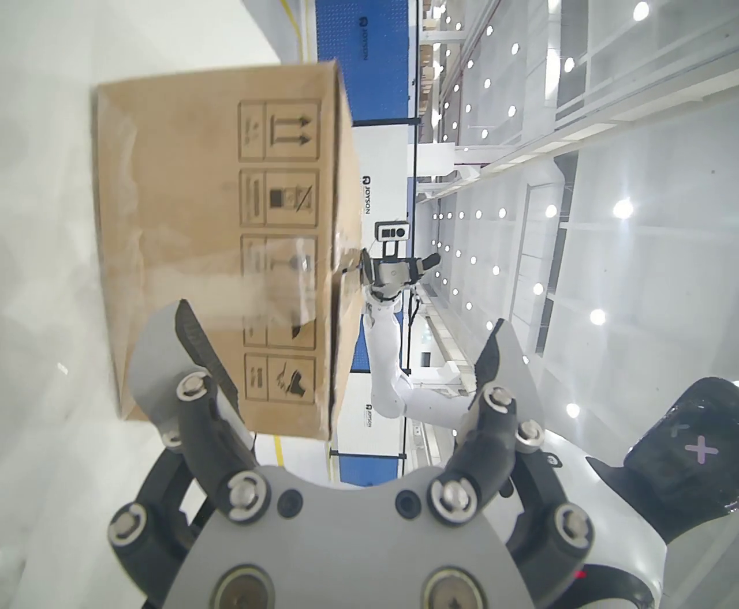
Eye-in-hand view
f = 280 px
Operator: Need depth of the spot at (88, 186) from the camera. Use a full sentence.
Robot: From where the picture was taken, the spot at (88, 186) is about 16.0 centimeters away.
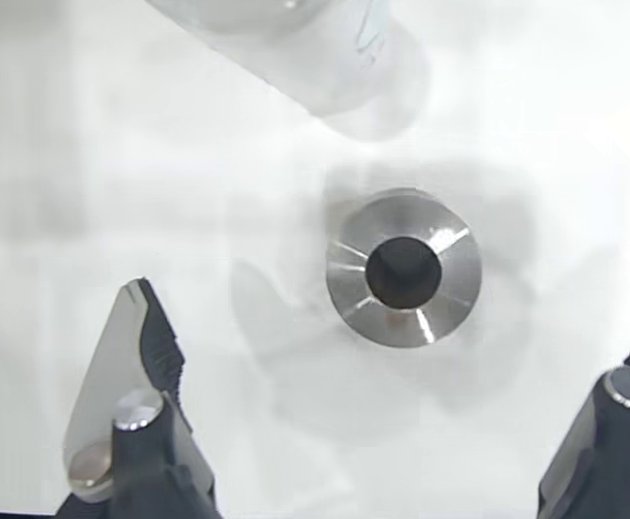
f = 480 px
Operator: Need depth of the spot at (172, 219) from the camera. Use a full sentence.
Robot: From where the picture was taken, the spot at (172, 219) is about 17.5 centimeters away.
